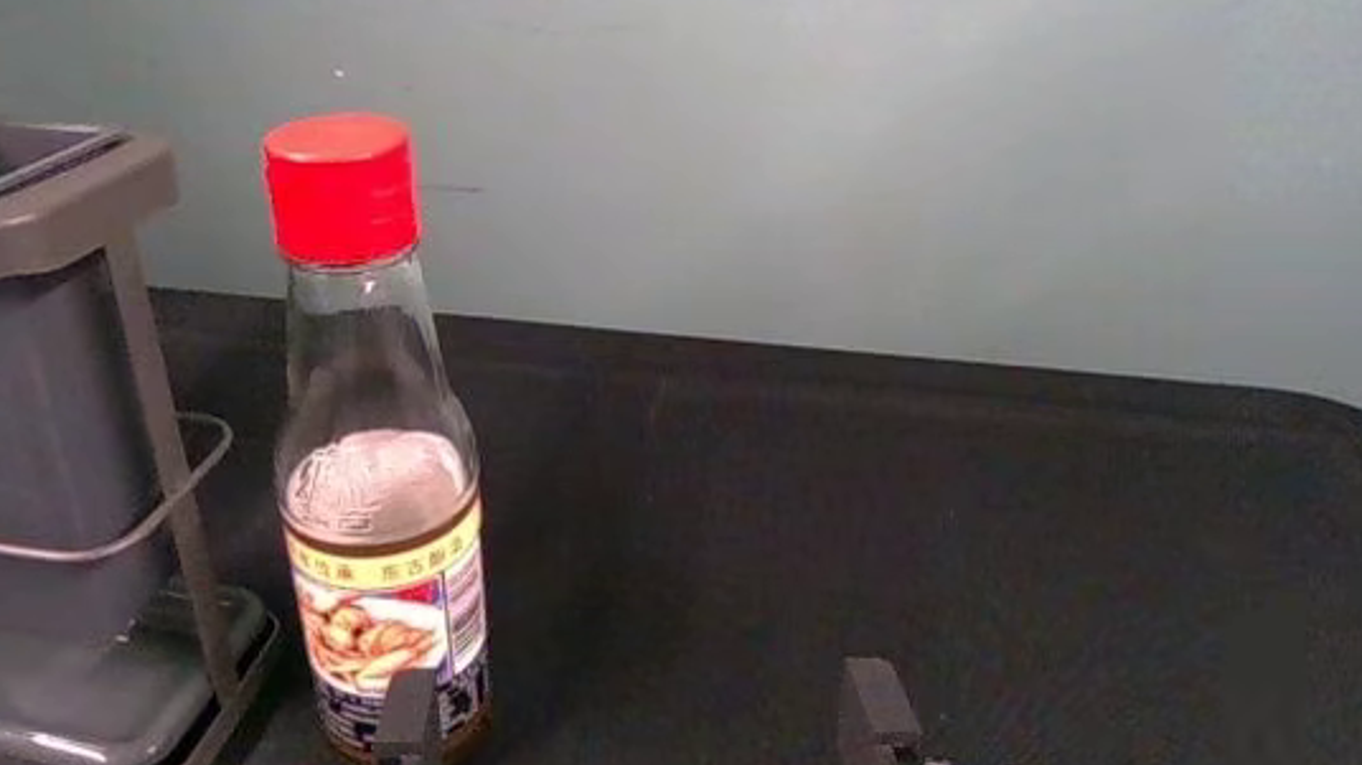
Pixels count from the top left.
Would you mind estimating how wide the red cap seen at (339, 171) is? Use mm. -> Looks like 28 millimetres.
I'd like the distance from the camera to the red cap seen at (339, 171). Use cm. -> 19.6 centimetres from the camera.
